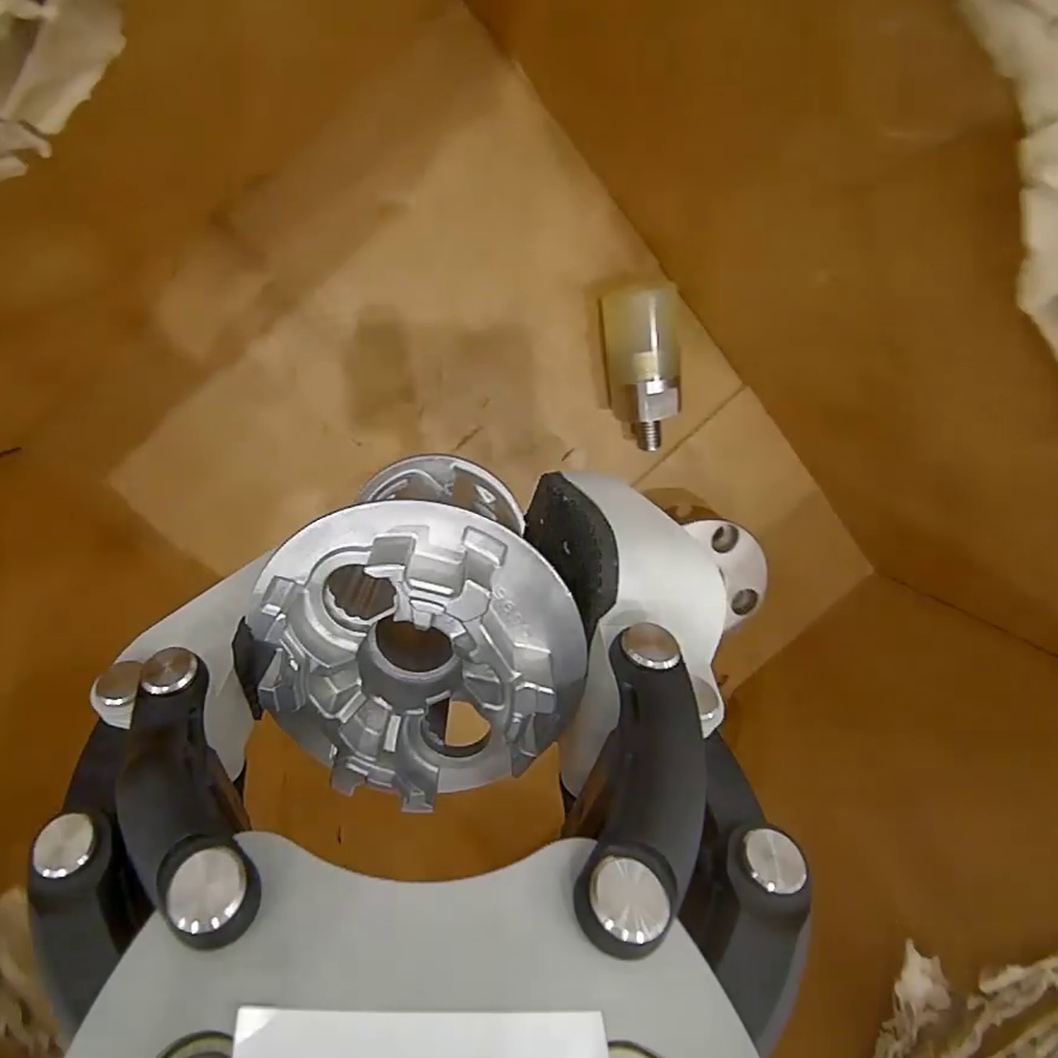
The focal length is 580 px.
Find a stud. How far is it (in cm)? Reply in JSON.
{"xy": [641, 363], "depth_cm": 20.3}
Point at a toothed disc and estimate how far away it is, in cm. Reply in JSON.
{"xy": [412, 655], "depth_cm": 10.0}
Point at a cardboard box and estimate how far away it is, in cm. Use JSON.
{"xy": [787, 185], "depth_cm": 13.3}
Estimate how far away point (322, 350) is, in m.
0.207
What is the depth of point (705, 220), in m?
0.169
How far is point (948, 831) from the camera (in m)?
0.172
